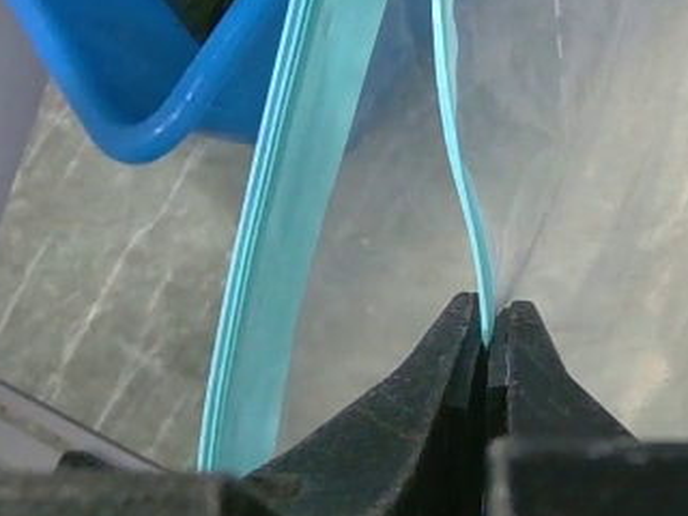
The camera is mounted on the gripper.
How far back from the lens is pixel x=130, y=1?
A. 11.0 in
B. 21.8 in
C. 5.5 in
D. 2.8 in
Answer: B
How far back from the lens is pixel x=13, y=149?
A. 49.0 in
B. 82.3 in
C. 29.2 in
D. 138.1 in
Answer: C
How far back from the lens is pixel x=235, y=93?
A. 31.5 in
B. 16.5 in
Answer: B
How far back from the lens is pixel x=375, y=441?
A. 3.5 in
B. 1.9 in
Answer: A
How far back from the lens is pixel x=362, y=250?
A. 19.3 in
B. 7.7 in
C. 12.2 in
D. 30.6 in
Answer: A
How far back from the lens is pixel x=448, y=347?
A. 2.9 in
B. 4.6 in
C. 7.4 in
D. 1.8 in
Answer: B
